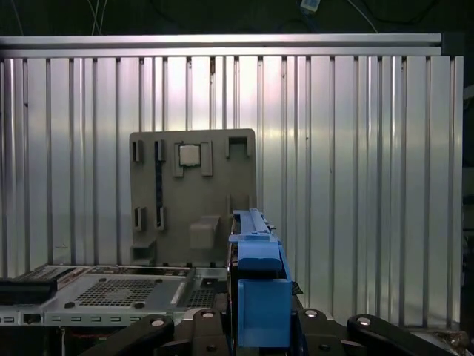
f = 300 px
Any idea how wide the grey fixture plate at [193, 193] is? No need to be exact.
Around 21 centimeters, I'd say.

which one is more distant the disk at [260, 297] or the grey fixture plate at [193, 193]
The farther one is the grey fixture plate.

